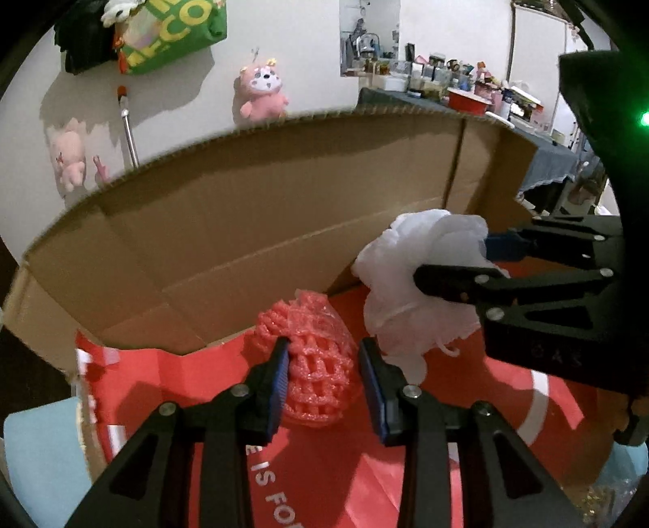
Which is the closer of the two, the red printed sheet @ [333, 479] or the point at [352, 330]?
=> That's the red printed sheet @ [333, 479].
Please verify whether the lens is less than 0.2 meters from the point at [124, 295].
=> yes
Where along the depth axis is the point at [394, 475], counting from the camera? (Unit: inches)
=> About 4.4 inches from the camera.
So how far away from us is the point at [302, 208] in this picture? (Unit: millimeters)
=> Depth: 125 millimeters.
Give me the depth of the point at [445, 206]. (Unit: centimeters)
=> About 17.7 centimeters from the camera.
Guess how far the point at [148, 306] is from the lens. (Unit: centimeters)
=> Somewhere near 11.8 centimeters.
